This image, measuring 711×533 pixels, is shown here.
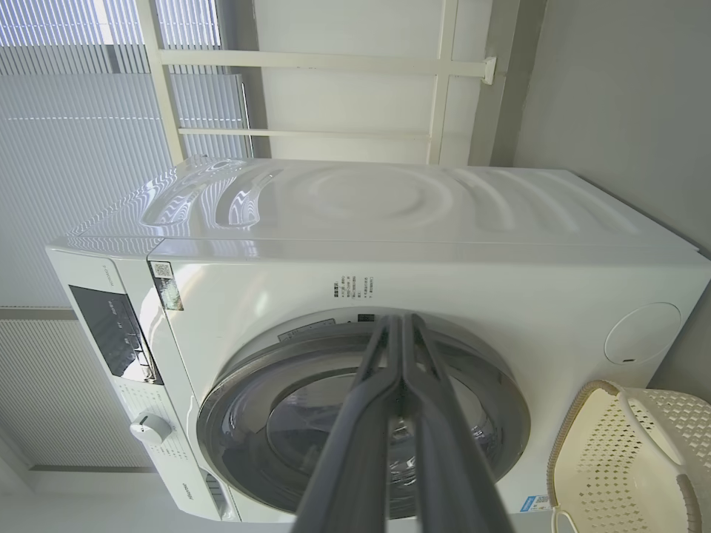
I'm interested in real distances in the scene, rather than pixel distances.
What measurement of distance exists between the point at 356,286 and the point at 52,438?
2444 mm

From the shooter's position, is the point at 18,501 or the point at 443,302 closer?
the point at 443,302

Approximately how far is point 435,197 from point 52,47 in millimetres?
1276

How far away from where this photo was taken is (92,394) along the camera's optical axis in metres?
1.813

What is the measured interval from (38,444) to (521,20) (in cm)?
292.0

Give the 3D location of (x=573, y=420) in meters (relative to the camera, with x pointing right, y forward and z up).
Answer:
(0.316, 0.492, -0.224)

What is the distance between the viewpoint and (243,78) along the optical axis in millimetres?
1088

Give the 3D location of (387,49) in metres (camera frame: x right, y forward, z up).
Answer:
(0.094, 1.035, 0.628)

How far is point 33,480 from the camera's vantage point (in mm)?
2150

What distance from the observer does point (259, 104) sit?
112.1 centimetres

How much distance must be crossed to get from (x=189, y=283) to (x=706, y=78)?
69.7cm

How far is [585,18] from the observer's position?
27.34 inches

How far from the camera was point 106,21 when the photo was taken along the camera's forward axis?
3.482ft

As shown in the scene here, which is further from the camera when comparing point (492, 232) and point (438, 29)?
point (438, 29)

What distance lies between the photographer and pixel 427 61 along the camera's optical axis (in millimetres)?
999

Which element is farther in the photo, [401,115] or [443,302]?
[401,115]

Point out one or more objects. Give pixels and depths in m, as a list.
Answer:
- white washing machine (391, 214): 0.490 m
- cream basket (686, 467): 0.310 m

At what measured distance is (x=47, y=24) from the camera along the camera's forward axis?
3.493 feet
